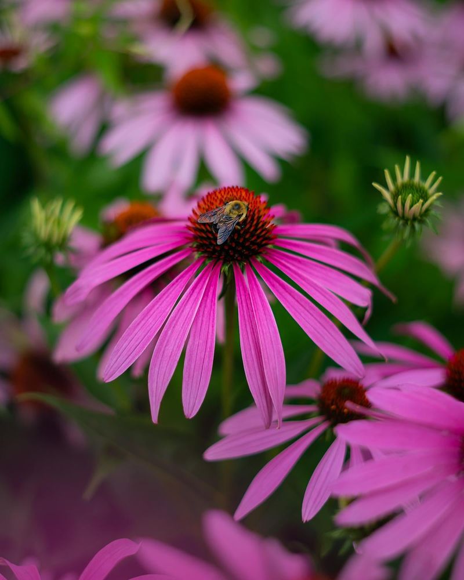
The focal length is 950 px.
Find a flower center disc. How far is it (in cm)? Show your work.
Pixel: (241, 232)
Edge pixels: (189, 229), (274, 224)
Span in the image = √((274 - 189)² + (229 - 224)²) = 85 px
True span ≈ 3.0 cm
Distance = focal length · true span / span in the image = 950 · 3.0 / 85 = 33.5 cm
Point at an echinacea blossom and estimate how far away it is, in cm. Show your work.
Pixel: (200, 298)
Edge pixels: (63, 303), (379, 284)
Span in the image = √((379 - 63)² + (303 - 284)²) = 317 px
True span ≈ 10.6 cm
Distance = focal length · true span / span in the image = 950 · 10.6 / 317 = 31.8 cm
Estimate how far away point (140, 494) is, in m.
0.37
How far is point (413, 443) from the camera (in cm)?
27.2
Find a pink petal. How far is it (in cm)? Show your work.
Pixel: (251, 348)
Edge pixels: (235, 264), (266, 426)
Span in the image = √((266 - 235)² + (426 - 264)²) = 165 px
True span ≈ 5.2 cm
Distance = focal length · true span / span in the image = 950 · 5.2 / 165 = 29.9 cm
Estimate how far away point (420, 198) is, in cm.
32.8
